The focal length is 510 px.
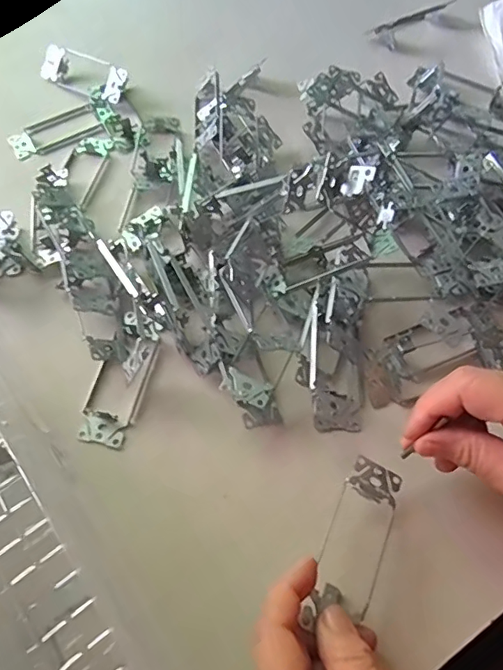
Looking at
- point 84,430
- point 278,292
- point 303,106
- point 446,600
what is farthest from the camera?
point 303,106

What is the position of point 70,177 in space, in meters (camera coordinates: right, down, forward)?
(-0.167, -0.145, 0.468)

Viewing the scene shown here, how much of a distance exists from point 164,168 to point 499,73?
359 millimetres

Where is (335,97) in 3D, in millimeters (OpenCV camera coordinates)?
(81, -229, 491)

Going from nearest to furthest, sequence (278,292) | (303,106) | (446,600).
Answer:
(446,600) < (278,292) < (303,106)

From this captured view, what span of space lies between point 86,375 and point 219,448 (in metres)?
0.119

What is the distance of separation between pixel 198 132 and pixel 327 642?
0.433 m

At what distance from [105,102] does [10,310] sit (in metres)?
0.245

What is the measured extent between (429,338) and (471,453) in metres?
0.108

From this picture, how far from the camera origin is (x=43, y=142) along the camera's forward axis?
50.2 cm

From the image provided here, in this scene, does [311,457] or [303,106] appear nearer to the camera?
[311,457]

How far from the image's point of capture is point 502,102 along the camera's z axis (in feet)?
1.659

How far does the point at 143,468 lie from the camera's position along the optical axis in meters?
0.346

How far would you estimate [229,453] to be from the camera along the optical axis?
35.5cm

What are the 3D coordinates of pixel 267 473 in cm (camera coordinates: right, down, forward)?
(1.1, 9.6, 35.0)

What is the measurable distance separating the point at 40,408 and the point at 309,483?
19.8 centimetres

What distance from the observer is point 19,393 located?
36.7cm

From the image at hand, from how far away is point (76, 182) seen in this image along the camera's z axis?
466 millimetres

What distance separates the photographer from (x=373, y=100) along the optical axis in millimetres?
488

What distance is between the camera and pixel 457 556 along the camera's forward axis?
0.314m

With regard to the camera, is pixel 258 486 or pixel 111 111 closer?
pixel 258 486

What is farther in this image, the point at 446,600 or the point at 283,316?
the point at 283,316

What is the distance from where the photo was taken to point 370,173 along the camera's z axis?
32.7 cm
